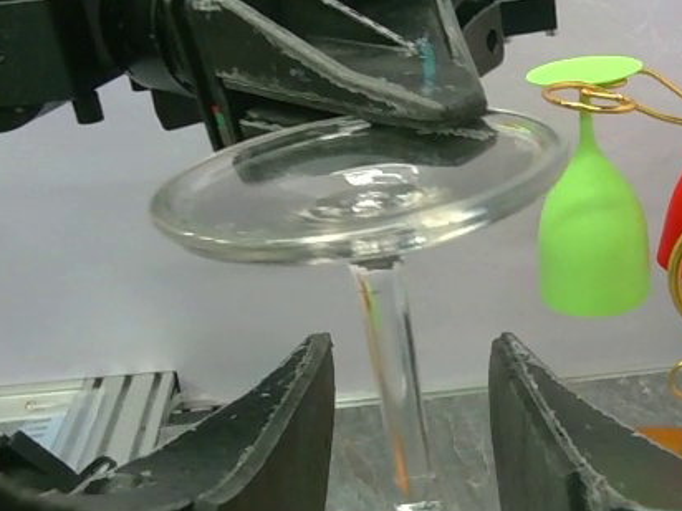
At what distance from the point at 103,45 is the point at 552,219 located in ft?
1.059

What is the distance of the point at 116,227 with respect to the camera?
2.262 ft

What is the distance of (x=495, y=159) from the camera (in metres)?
0.121

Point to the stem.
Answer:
(391, 364)

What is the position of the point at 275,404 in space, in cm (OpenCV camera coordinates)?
(-0.9, 2.1, 10.4)

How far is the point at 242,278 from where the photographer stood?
2.354ft

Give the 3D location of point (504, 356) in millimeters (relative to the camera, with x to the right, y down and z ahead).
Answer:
(30, 18, 127)

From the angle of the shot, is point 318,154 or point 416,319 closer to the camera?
point 318,154

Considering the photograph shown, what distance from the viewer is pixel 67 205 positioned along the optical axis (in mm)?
679

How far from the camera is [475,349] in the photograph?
2.360 ft

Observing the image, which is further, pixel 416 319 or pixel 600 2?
pixel 416 319

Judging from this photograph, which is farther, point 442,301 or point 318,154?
point 442,301

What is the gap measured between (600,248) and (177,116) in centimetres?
29.9

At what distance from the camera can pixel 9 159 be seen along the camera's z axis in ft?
2.160

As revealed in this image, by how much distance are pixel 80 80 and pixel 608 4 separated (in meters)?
0.507

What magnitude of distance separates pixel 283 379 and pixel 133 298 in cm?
63.7

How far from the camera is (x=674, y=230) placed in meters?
0.496

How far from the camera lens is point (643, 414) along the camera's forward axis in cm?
64.1
